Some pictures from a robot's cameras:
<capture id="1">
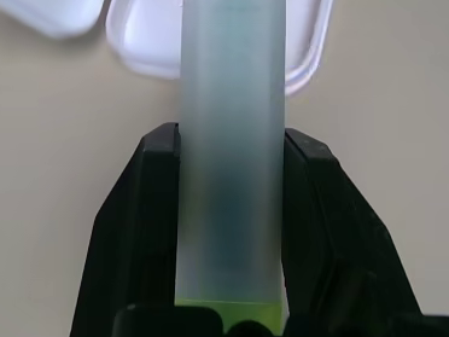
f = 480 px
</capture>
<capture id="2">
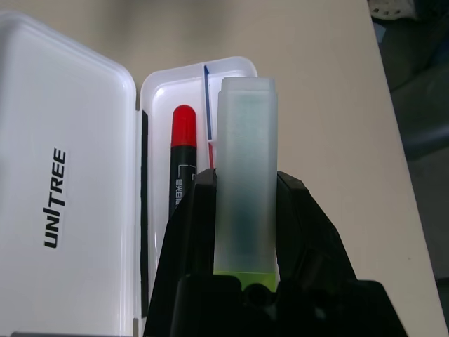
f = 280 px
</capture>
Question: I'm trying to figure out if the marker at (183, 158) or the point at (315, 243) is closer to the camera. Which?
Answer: The point at (315, 243)

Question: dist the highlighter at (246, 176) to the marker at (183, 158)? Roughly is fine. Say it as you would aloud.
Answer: Eighty-three millimetres

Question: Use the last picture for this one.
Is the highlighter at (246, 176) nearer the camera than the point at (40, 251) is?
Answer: Yes

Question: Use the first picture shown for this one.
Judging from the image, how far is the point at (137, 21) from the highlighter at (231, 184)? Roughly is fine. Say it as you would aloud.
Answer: One hundred fifteen millimetres

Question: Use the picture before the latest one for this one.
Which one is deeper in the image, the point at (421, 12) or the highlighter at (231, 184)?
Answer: The point at (421, 12)

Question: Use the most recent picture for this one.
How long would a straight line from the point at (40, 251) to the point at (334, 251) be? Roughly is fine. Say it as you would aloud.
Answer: One hundred thirty-seven millimetres

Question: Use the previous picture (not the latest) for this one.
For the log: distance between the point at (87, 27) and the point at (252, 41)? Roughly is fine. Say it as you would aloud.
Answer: One hundred one millimetres

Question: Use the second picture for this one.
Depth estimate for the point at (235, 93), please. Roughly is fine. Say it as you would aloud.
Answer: One hundred eleven millimetres

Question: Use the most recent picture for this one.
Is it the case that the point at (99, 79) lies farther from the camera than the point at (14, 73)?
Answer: Yes

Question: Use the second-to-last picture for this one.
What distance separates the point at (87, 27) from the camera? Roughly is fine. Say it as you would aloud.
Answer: One hundred eighty-four millimetres

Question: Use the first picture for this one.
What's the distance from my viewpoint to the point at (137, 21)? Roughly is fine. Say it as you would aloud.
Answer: One hundred ninety-five millimetres

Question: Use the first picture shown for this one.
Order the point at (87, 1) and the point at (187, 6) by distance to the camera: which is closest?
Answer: The point at (187, 6)

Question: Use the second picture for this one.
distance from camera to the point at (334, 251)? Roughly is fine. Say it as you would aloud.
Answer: Seventy-six millimetres

